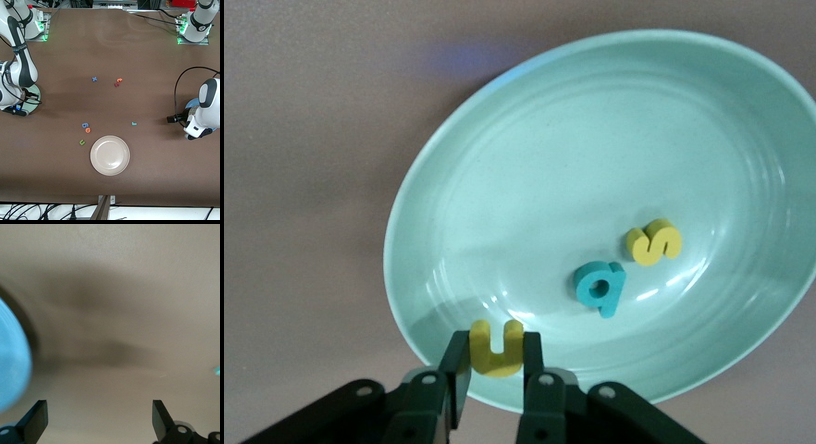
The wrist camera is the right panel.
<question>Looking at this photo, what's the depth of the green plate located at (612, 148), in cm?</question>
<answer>Somewhere near 15.3cm.</answer>
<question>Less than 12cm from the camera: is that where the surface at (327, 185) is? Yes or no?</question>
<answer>no</answer>
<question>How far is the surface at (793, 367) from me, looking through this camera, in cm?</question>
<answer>About 24.6cm from the camera.</answer>
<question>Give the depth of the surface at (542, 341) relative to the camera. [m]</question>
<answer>The camera is 0.205m from the surface at (542, 341).</answer>
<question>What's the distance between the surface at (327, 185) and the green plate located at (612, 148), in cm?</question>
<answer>Somewhere around 12.4cm.</answer>
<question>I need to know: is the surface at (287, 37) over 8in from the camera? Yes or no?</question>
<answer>no</answer>
